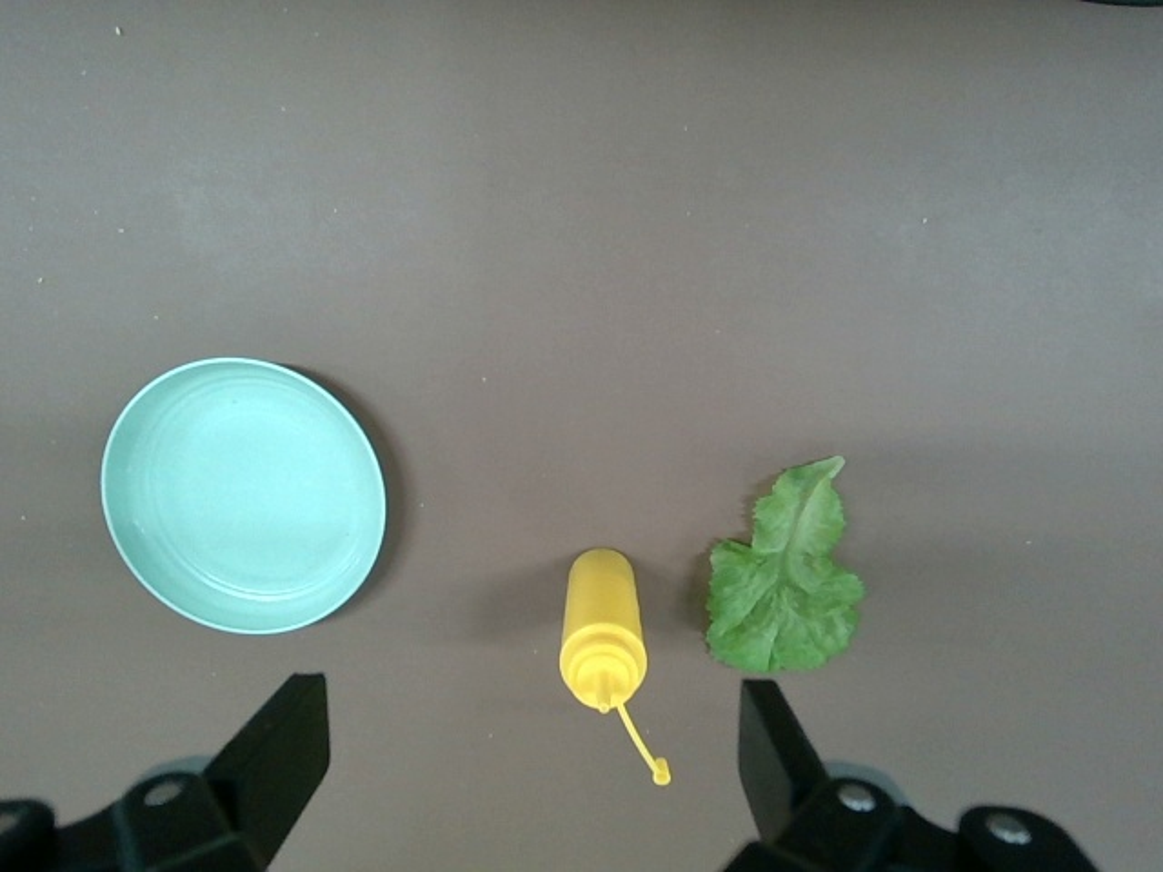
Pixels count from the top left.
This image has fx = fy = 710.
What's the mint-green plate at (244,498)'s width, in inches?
Around 7.8 inches.

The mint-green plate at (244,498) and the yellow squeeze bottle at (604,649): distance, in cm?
Around 29.7 centimetres.

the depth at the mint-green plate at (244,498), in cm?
Around 50.5 centimetres.

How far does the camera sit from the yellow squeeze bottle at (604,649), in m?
Around 0.371 metres.

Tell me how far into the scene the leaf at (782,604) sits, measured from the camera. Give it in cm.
Around 50.5 centimetres.

